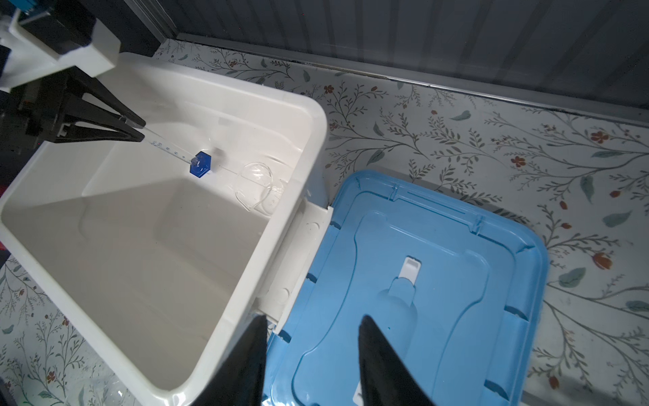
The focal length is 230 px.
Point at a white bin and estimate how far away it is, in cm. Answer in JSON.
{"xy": [118, 227], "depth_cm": 34.8}
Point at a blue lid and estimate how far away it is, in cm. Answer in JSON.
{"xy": [456, 323], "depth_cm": 25.5}
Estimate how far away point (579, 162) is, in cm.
27.9
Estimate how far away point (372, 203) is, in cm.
32.1
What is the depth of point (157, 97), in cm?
33.4
